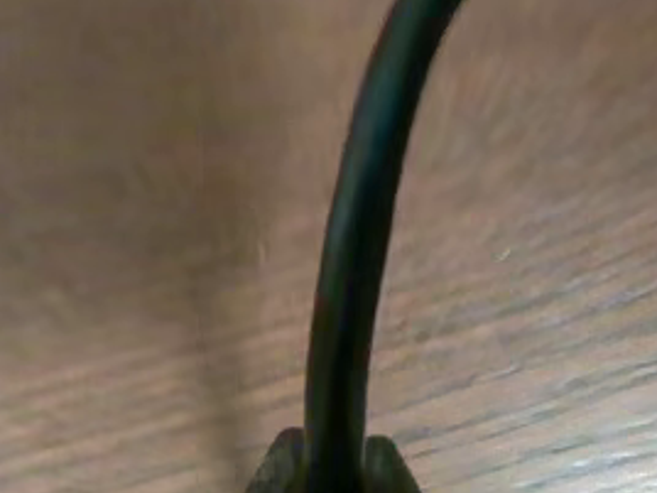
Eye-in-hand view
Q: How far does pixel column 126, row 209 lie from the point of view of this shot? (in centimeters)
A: 13.3 cm or so.
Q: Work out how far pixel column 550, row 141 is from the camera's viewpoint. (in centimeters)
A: Depth: 12.9 cm.
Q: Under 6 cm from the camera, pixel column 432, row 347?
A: no
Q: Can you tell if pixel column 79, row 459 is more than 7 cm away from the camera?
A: yes
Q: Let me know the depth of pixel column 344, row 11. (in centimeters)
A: Pixel column 344, row 11 sits about 12.7 cm away.
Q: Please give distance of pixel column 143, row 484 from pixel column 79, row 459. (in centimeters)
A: Around 1.2 cm.
